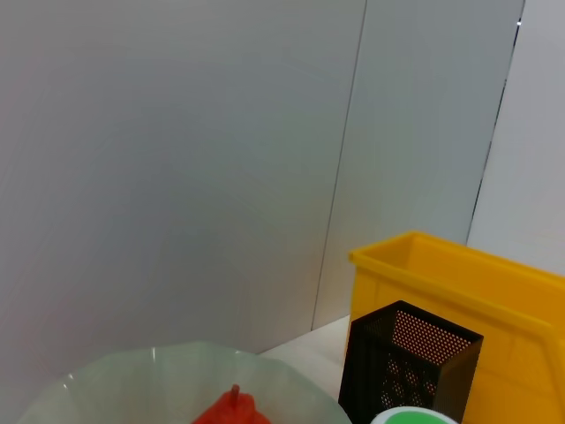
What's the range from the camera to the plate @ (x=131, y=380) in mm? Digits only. 397
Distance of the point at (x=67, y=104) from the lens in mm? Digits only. 324
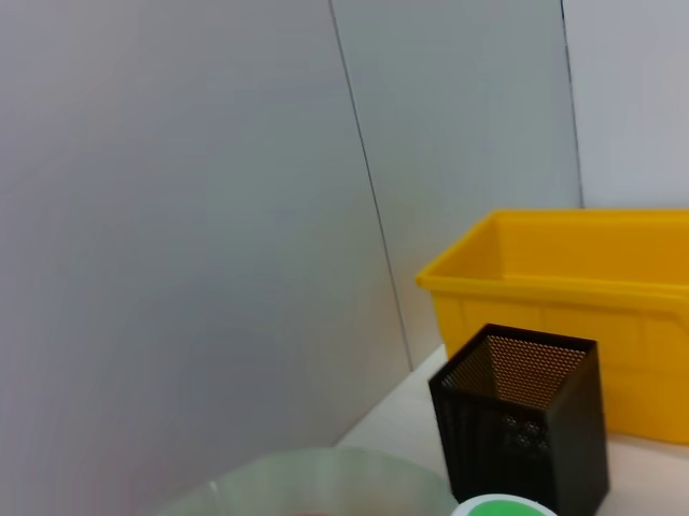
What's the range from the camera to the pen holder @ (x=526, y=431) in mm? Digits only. 342
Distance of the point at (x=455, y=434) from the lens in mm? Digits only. 377
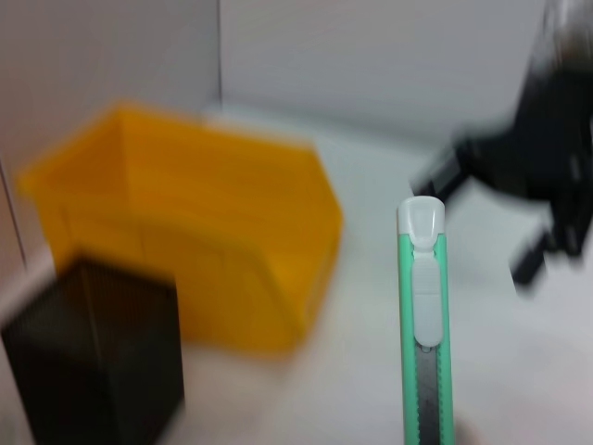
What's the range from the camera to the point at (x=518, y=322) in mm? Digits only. 479
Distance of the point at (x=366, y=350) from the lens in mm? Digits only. 445
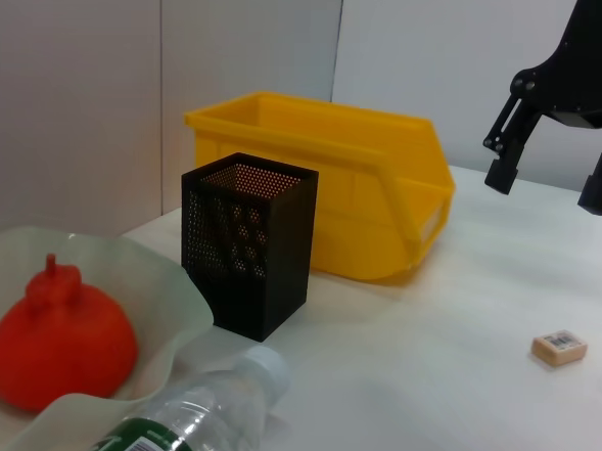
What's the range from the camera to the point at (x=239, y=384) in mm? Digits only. 319
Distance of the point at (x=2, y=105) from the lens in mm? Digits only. 432
